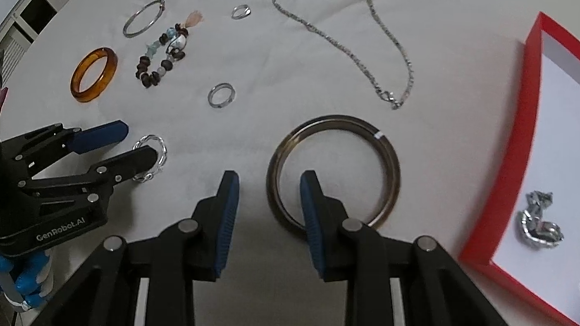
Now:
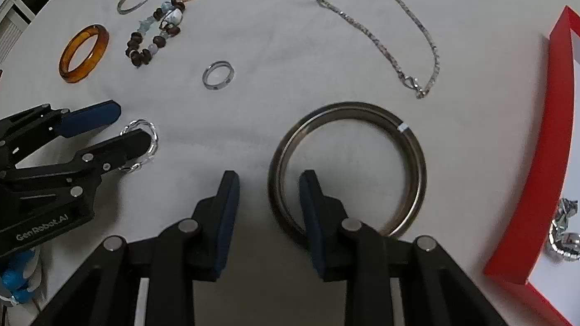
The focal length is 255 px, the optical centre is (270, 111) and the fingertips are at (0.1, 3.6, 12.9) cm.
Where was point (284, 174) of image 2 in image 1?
[279, 177]
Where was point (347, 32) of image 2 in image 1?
[331, 53]
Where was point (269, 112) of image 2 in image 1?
[265, 126]
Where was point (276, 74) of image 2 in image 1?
[271, 93]
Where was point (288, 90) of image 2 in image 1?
[281, 106]
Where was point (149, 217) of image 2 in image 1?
[162, 219]
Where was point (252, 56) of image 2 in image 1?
[250, 77]
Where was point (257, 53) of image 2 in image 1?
[254, 75]
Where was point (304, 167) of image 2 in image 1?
[302, 169]
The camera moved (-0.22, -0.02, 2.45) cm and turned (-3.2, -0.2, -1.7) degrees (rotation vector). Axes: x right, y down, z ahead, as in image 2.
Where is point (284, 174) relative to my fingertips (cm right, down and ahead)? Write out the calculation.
Match in image 1: (279, 177)
Lens distortion: too large to triangulate
Depth by eye ≈ 11.8 cm
Right of the camera = (x - centre x) · depth / focal length = (284 - 270) · 11.8 / 255 = 0.6 cm
Down from the camera = (y - centre y) · depth / focal length = (174 - 111) · 11.8 / 255 = 2.9 cm
Offset = (right, down, depth) - fingertips = (0.6, 2.9, 11.8) - (0.1, 3.6, 12.9) = (0.5, -0.7, -1.1) cm
Between the fingers? yes
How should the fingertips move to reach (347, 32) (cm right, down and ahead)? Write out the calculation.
Match in image 1: (331, 53)
Lens distortion: too large to triangulate
Depth by eye ≈ 14.9 cm
Right of the camera ≈ 4.8 cm
Down from the camera ≈ -4.9 cm
Offset = (right, down, depth) - fingertips = (4.8, -4.9, 14.9) - (0.1, 3.6, 12.9) = (4.7, -8.5, 2.0) cm
Between the fingers? no
